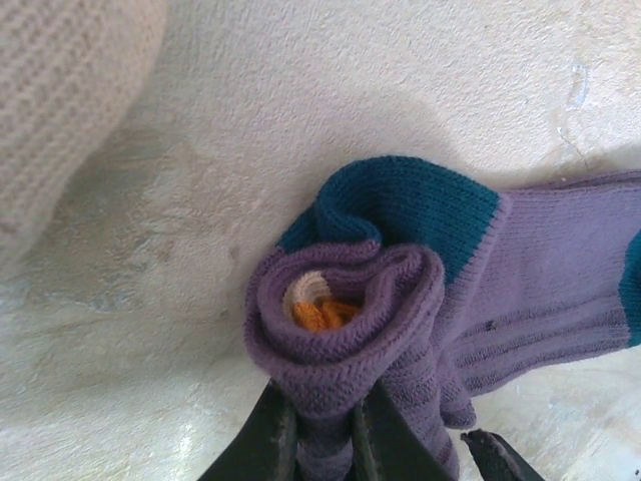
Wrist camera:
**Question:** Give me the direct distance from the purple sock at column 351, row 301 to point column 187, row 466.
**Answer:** The distance is about 7 cm.

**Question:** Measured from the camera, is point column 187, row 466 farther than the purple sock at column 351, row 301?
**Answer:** Yes.

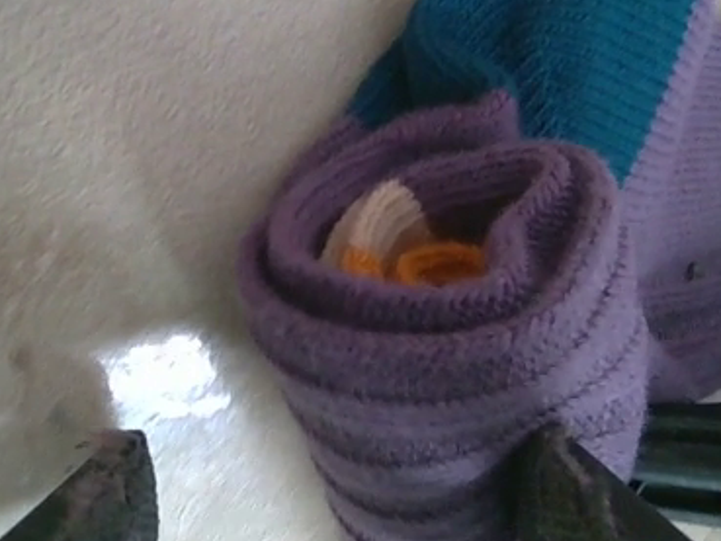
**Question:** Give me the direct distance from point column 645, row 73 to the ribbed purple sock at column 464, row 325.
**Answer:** The distance is about 5 cm.

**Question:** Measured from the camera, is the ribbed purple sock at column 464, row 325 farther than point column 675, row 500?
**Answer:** No.

